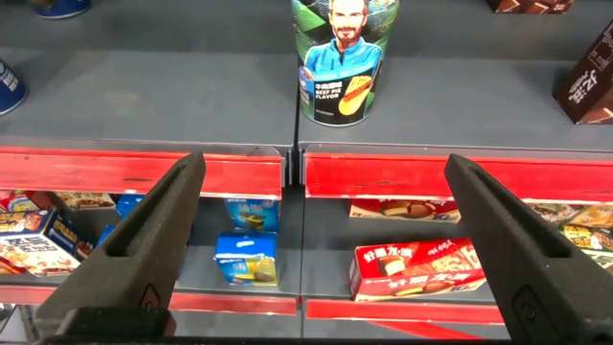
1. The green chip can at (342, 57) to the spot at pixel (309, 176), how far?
0.103 m
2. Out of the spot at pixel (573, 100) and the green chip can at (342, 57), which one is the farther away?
the spot at pixel (573, 100)
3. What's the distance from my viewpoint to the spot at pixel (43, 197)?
0.617 m
